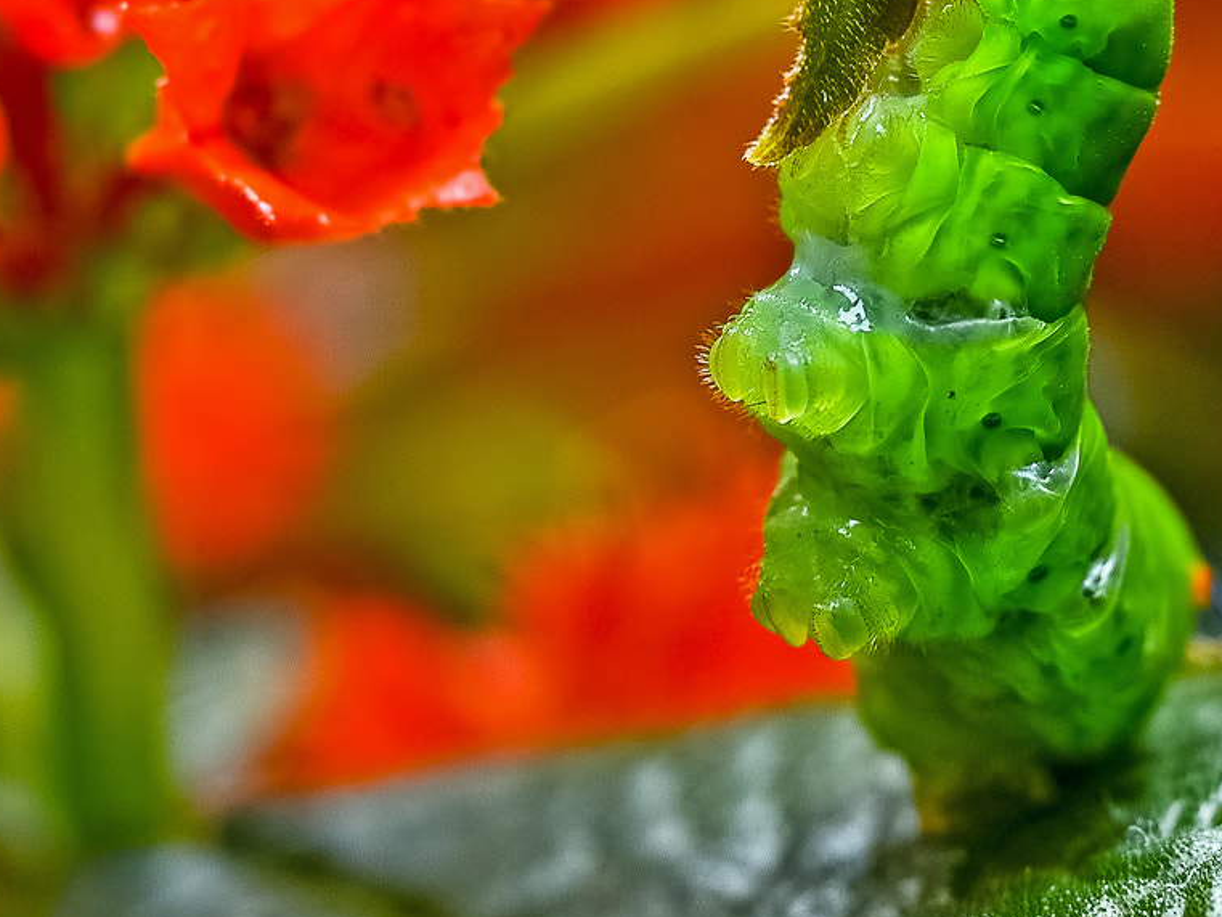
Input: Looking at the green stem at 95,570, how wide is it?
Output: 0.005 m.
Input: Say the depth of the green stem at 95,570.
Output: 0.135 m.
